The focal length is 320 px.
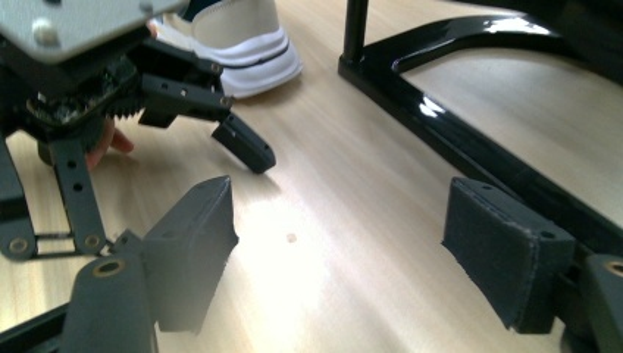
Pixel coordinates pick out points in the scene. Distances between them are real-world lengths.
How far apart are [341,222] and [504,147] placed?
0.130 metres

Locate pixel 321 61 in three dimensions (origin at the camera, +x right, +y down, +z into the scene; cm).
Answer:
(0.9, -10.6, 29.5)

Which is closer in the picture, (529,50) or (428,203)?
(428,203)

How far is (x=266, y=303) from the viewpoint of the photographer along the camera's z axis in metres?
0.157

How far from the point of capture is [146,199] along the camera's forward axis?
20.0cm

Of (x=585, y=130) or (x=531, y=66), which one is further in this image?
(x=531, y=66)

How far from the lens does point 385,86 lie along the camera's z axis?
0.247 metres

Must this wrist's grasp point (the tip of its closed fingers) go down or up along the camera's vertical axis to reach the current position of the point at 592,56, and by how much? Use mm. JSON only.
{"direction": "up", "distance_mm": 54}

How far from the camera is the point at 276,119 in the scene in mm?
244

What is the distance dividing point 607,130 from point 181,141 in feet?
1.008

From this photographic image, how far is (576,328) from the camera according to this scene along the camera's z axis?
61 mm

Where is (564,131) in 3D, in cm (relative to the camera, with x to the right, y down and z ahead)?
(18.2, -3.2, 22.7)

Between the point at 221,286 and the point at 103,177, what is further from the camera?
the point at 103,177

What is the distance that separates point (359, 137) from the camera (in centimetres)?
23.0

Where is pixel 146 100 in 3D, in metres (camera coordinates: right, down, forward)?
(-0.086, -0.039, 0.165)

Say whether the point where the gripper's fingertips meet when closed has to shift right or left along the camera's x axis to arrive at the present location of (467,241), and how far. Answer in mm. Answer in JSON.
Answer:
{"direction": "right", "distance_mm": 34}

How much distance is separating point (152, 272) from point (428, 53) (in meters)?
0.289

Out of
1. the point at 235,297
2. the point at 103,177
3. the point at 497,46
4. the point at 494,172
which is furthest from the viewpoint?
the point at 497,46

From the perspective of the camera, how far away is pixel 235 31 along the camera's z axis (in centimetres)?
22.5

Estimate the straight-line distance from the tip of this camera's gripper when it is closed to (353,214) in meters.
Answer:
0.079

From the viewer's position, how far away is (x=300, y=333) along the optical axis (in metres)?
0.148

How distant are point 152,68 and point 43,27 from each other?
0.267ft

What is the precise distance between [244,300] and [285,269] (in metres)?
0.025

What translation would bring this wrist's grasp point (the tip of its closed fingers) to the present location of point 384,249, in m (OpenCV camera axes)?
(0.031, 0.033, 0.061)

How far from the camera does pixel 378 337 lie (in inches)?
5.73

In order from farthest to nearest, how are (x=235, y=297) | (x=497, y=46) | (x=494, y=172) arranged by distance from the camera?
(x=497, y=46)
(x=494, y=172)
(x=235, y=297)

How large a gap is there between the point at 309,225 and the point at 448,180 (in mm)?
94
